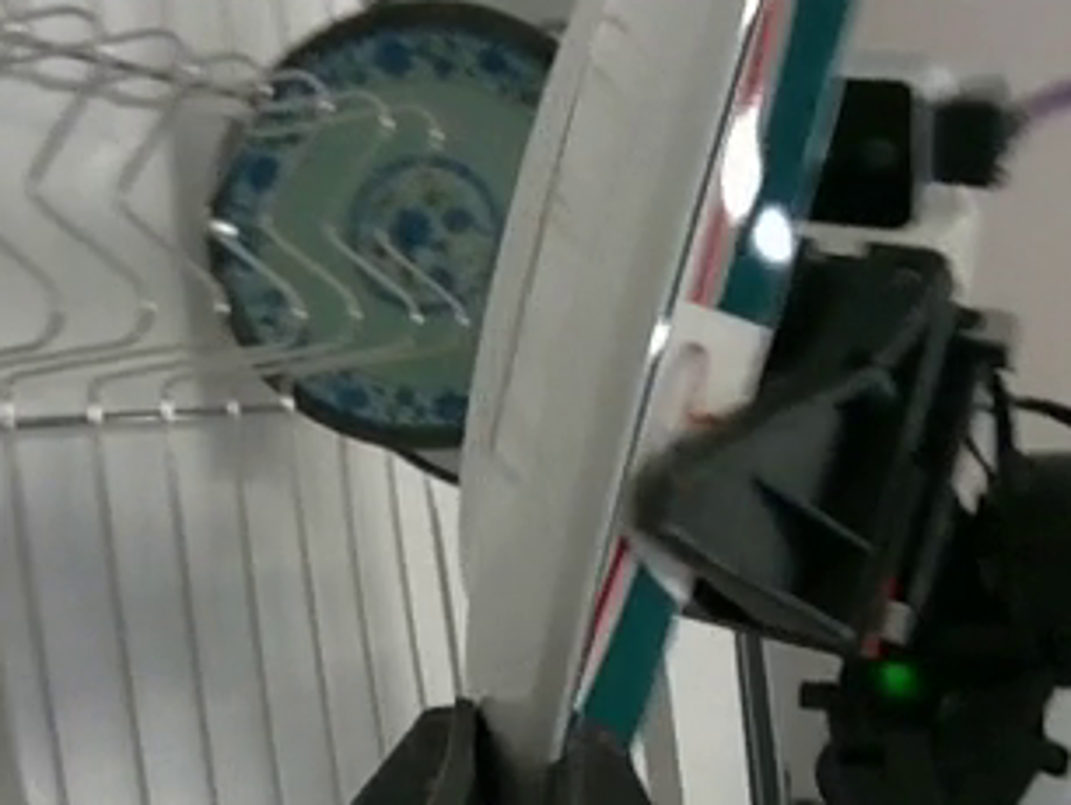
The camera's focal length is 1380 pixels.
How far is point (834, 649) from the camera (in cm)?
33.0
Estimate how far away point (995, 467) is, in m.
0.395
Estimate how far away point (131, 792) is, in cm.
42.8
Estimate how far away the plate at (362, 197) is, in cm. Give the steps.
Real size ≈ 14.5 cm
Opposite edges: (312, 419), (412, 0)
Size in the image = sqrt((412 - 312)^2 + (419 - 0)^2) = 431 px
Distance = focal length * real size / size in the image = 1380 * 14.5 / 431 = 46.4 cm
